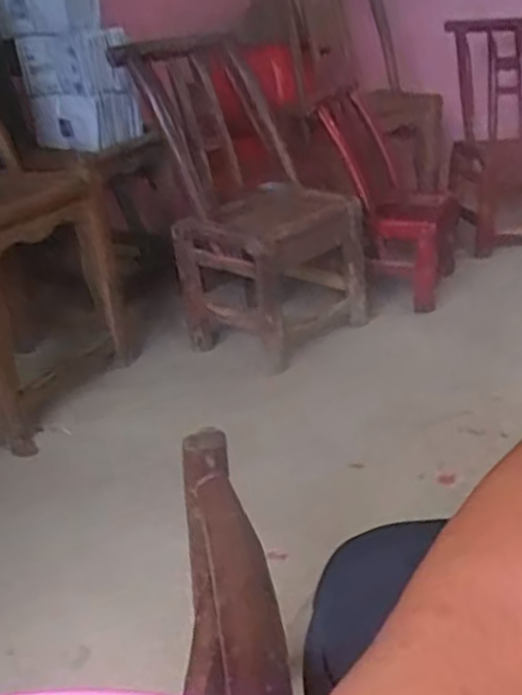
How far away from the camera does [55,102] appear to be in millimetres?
1833

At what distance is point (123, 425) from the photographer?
1501 mm

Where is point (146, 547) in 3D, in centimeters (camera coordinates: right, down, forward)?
(-18.3, 32.2, 117.8)

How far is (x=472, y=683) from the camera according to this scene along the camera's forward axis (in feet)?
0.791

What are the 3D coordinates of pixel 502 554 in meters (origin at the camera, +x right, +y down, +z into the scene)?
(0.094, 0.080, 0.279)

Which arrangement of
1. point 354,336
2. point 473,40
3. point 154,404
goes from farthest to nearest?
point 473,40 > point 354,336 > point 154,404

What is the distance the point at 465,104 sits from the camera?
252.3 cm

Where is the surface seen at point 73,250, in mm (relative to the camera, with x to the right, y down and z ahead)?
(-400, -205, 1646)

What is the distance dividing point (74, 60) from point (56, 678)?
1411mm

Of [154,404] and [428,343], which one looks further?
[428,343]

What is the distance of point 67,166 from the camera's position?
63.05 inches

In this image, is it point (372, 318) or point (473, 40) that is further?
point (473, 40)

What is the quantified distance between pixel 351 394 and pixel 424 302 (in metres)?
0.386

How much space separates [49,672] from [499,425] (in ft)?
3.063

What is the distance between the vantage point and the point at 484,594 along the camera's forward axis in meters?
0.264

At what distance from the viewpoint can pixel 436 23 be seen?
101.45 inches

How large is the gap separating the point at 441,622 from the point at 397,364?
171.4cm

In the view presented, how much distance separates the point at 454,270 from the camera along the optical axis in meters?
2.253

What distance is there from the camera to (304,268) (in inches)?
69.04

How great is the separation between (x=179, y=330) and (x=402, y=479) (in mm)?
785

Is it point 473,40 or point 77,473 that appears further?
point 473,40

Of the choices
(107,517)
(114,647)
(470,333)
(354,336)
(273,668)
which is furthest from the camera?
(470,333)

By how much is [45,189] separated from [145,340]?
0.477m
